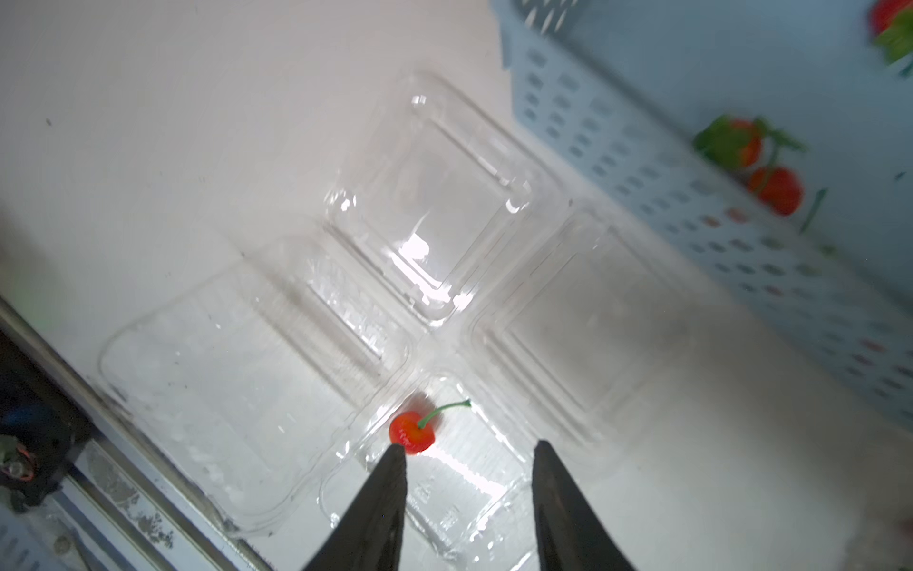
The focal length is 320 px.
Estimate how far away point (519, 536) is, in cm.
19.0
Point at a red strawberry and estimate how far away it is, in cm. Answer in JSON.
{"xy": [781, 187], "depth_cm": 17.2}
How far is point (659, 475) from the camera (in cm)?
18.4
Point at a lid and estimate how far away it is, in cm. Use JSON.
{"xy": [245, 375], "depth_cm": 20.7}
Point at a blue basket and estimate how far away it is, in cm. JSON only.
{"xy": [581, 110], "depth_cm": 13.2}
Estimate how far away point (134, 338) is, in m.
0.22
